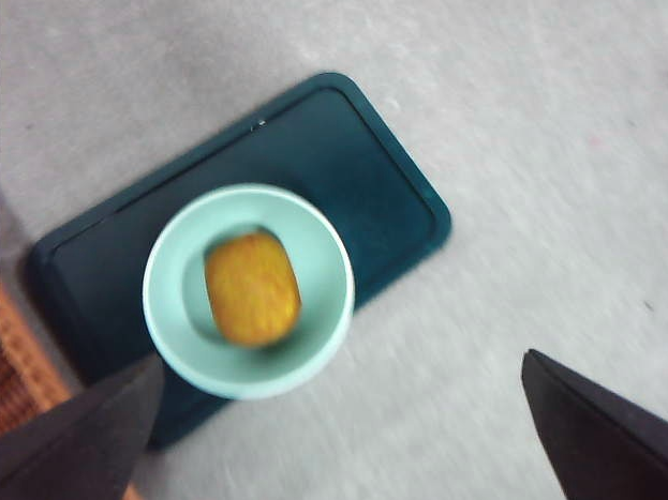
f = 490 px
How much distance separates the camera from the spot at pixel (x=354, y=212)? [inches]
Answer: The camera is 14.2 inches from the spot at pixel (x=354, y=212).
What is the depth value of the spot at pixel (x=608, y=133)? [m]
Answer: It's about 0.392 metres away.
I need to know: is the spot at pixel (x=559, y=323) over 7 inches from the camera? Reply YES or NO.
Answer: YES
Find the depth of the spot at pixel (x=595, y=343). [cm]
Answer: The spot at pixel (x=595, y=343) sits about 35.7 centimetres away.
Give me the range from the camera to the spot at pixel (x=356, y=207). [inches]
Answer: Roughly 14.2 inches from the viewpoint.
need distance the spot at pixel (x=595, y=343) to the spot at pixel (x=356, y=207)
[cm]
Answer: Roughly 20.3 centimetres in a straight line.
